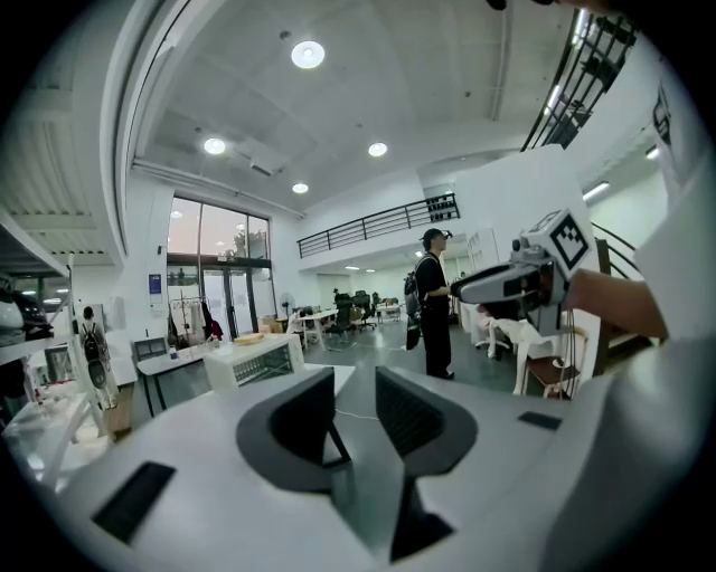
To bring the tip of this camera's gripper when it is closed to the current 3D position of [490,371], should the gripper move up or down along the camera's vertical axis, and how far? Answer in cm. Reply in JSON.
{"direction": "down", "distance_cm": 100.5}

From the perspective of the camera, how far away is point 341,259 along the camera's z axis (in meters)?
5.991

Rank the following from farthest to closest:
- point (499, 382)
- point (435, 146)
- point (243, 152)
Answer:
point (435, 146) > point (243, 152) > point (499, 382)

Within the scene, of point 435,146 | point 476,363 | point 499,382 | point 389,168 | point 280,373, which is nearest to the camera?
point 280,373

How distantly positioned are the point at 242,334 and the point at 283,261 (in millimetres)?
3054

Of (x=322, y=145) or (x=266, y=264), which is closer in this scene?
(x=322, y=145)

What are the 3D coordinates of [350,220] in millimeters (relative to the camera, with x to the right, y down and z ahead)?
(-182, -2347, 5881)

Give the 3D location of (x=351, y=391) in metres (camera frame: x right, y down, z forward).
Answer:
(-0.047, 1.301, 1.856)

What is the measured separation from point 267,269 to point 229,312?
213.2 cm

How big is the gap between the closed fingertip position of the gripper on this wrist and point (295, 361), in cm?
84.3

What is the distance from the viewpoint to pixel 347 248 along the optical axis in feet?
19.209

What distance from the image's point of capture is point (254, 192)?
4.915 meters

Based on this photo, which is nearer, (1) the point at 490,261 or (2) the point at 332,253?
(1) the point at 490,261

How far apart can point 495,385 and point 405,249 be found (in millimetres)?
4726

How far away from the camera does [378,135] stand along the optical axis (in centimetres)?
405.0

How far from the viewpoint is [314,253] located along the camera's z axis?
6.562 metres

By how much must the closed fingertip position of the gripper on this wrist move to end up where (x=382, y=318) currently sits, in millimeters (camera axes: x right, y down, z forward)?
(949, 1182, 5920)

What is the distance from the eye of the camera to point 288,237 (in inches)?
256.95

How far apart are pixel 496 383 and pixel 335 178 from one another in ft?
23.164

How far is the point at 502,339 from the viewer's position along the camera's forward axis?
2.102m

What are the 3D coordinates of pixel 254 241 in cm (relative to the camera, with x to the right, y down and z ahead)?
(-368.1, -158.3, 551.3)

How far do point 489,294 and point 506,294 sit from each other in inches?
0.73

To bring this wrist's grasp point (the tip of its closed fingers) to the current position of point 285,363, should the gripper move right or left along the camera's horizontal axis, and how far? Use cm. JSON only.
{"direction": "left", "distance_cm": 38.4}

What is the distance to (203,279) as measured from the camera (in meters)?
3.756

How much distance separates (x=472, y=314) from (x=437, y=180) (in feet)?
19.803

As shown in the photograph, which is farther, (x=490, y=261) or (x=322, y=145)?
(x=322, y=145)

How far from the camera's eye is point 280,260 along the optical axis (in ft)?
20.014
